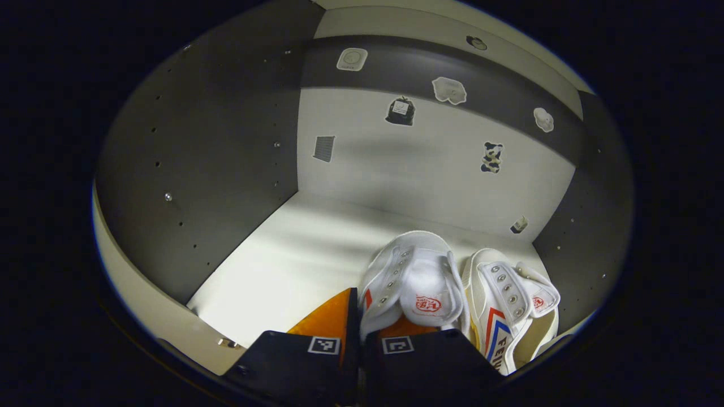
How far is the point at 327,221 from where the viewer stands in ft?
0.825

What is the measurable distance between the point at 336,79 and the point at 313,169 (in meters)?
0.163

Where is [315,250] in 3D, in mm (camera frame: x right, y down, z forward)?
(-52, 60, 201)

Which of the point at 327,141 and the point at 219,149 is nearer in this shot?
the point at 219,149

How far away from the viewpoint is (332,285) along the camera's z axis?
0.531 ft

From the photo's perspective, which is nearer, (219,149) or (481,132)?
(219,149)

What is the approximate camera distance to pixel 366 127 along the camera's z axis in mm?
223

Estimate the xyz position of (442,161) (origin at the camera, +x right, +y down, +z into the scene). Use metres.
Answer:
(0.114, -0.069, 0.226)

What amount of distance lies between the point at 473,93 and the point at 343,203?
279mm

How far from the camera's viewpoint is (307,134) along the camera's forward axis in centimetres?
24.7

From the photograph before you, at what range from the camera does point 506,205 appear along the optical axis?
0.783 feet

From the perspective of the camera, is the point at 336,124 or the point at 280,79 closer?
the point at 280,79

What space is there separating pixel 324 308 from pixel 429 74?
0.971 ft

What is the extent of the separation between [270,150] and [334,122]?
9.7 cm

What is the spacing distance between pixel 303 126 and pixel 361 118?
92 millimetres

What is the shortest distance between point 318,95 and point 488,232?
0.390 meters

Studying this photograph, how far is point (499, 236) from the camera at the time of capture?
0.899 ft

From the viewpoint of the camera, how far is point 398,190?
27.0cm

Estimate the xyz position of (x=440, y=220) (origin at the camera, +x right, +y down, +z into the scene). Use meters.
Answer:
(0.136, 0.028, 0.286)

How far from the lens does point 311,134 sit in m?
0.246

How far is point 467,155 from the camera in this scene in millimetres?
213
